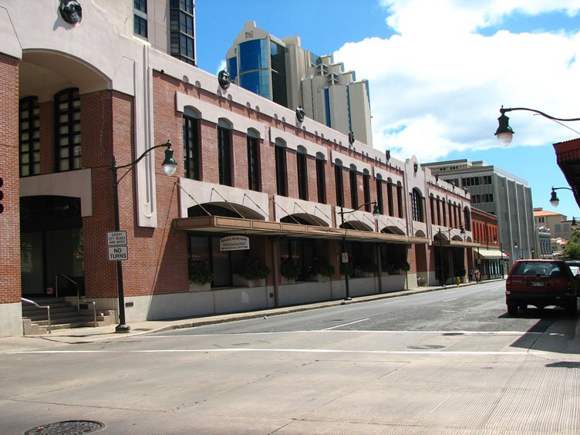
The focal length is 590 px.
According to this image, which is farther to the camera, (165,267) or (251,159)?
(251,159)

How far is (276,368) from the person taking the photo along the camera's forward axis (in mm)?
9774

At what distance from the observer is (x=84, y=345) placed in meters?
15.5

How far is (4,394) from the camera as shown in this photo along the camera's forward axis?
27.3 feet

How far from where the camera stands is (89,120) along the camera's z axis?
2174 cm

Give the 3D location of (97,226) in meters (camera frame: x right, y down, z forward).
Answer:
(-6.96, 0.32, 21.20)

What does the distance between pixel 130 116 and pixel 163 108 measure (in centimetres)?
192

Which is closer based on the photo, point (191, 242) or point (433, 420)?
point (433, 420)

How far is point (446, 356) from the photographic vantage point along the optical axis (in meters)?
10.3

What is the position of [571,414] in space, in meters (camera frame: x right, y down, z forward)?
(2.94, 2.05, 6.09)

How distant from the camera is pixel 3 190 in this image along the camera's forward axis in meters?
16.9

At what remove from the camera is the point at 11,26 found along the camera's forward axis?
17886 mm

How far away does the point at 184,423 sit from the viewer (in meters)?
6.38

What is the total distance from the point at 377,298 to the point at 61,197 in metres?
20.0

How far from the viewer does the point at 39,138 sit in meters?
23.1

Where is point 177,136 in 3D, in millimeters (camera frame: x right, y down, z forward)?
(-4755, -3392, 24647)

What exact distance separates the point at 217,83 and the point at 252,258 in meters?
8.44

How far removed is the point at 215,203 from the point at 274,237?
4207 mm

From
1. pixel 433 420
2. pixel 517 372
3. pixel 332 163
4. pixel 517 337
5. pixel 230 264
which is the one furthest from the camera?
pixel 332 163

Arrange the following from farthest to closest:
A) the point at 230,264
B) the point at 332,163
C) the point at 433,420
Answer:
1. the point at 332,163
2. the point at 230,264
3. the point at 433,420

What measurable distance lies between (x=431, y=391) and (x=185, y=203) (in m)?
18.4

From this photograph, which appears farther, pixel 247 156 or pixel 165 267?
pixel 247 156

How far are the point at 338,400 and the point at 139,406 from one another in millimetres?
2461
